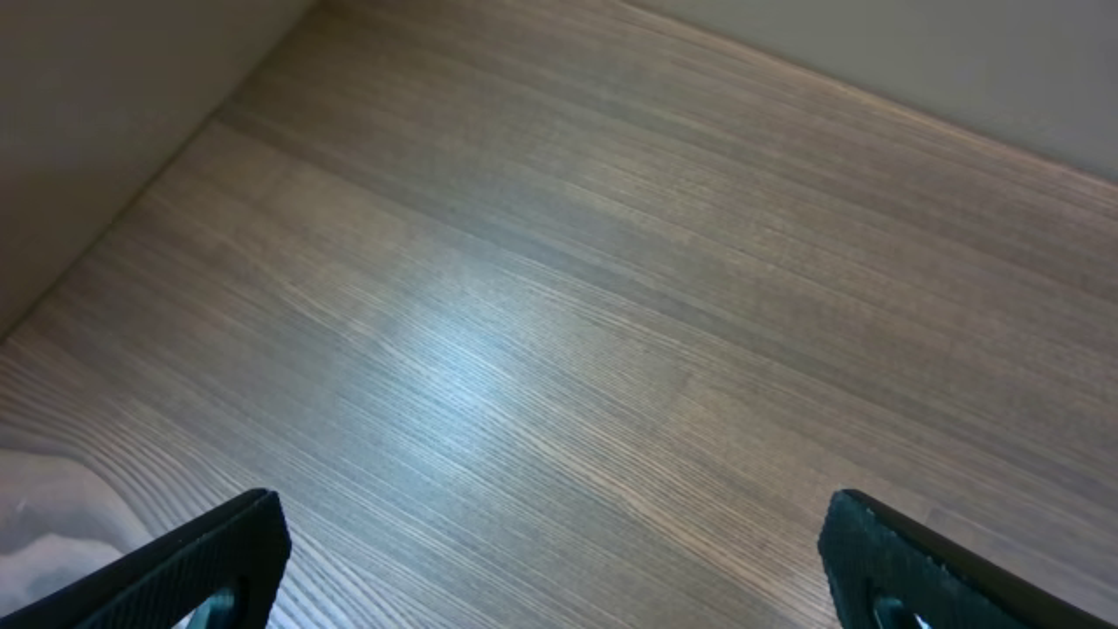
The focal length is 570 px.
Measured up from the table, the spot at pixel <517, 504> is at 0.0 cm.
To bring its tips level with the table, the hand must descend 28.1 cm.
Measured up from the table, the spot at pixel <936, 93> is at 2.0 cm.
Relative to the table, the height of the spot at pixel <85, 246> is 0.0 cm.
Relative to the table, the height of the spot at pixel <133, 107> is 5.3 cm.
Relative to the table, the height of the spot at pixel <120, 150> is 3.7 cm.
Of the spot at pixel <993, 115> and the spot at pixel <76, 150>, the spot at pixel <76, 150> is higher.
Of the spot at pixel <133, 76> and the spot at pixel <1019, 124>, the spot at pixel <1019, 124> is lower.
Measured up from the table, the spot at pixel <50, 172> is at 6.3 cm.
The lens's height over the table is 38.2 cm.
